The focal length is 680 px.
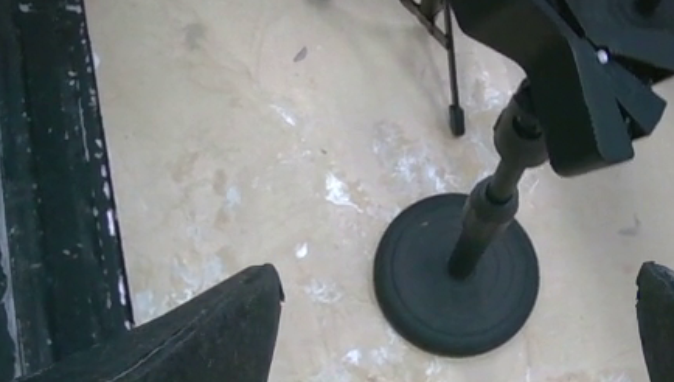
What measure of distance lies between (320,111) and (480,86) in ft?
0.395

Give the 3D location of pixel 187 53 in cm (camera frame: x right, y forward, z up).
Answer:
(-10.4, 51.4, 9.9)

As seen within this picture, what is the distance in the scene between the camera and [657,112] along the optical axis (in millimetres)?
195

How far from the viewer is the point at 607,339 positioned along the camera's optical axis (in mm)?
426

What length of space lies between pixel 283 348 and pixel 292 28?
237 mm

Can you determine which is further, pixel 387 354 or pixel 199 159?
pixel 199 159

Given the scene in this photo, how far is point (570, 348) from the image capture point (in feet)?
1.396

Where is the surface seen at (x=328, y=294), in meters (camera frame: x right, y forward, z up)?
(-0.004, 0.445, -0.067)

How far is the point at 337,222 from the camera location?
0.463 metres

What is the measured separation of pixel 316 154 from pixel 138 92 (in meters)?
0.131

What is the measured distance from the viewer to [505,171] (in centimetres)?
26.6

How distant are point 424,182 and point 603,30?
18.9cm

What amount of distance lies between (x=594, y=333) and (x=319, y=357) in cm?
18.1

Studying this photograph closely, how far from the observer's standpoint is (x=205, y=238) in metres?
0.461

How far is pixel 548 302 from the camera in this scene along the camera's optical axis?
43.7 cm

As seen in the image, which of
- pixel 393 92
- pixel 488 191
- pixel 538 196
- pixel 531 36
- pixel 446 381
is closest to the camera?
pixel 531 36

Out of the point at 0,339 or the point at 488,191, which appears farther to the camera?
the point at 0,339

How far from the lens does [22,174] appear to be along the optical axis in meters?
0.476

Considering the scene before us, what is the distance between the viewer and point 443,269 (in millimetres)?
430

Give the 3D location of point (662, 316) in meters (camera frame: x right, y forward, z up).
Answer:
(0.064, 0.124, -0.025)

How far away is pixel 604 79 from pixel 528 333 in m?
0.277

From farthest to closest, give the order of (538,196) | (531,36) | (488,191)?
1. (538,196)
2. (488,191)
3. (531,36)

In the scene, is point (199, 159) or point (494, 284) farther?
point (199, 159)
